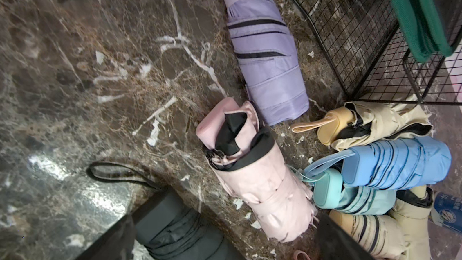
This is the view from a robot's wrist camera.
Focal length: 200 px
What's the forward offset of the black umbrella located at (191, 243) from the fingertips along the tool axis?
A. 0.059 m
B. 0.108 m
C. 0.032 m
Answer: A
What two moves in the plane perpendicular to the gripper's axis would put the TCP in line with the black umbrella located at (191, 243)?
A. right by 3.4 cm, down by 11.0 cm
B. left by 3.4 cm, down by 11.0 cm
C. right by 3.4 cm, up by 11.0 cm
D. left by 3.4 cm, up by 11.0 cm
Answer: B
